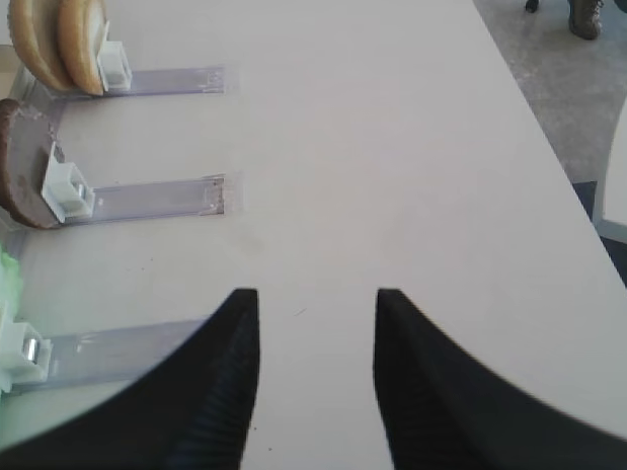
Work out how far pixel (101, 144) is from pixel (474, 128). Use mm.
Around 298 millimetres
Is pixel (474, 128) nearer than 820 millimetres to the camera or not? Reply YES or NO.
YES
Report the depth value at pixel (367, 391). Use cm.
Around 28.0 centimetres
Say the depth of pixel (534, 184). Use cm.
Around 37.7 centimetres
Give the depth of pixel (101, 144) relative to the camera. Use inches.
Around 15.0 inches
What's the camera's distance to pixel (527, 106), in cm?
Around 42.6 centimetres
